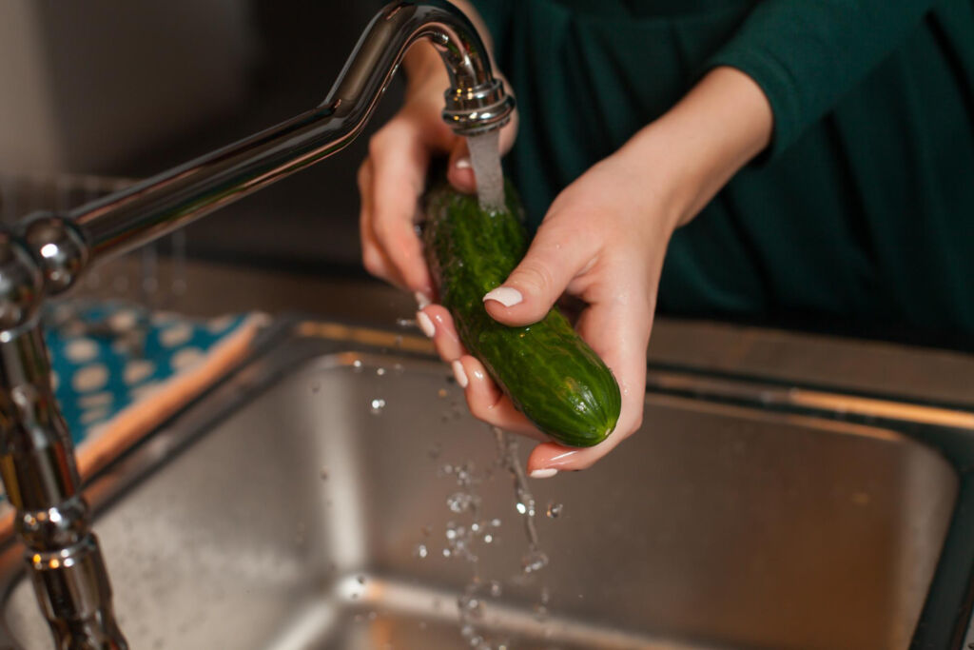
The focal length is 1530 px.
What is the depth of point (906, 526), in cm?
81.7
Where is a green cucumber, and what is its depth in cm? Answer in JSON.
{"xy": [515, 351], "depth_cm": 65.6}
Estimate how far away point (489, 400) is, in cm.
70.3
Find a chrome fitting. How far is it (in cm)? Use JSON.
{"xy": [477, 108], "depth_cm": 65.7}
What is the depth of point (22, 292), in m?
0.498
